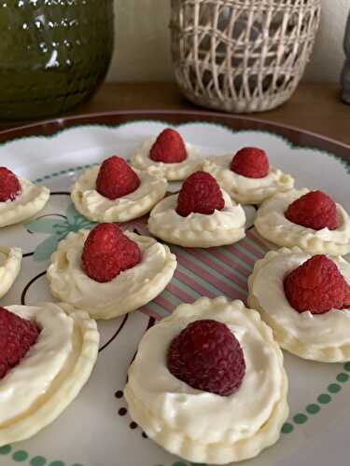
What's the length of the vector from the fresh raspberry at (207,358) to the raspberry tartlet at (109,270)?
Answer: 2.4 inches
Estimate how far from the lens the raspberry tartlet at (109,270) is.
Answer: 10.4 inches
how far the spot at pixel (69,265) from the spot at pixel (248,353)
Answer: 3.0 inches
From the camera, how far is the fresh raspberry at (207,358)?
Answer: 8.5 inches
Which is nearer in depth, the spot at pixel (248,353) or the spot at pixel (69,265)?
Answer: The spot at pixel (248,353)
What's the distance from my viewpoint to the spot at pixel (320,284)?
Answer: 9.7 inches
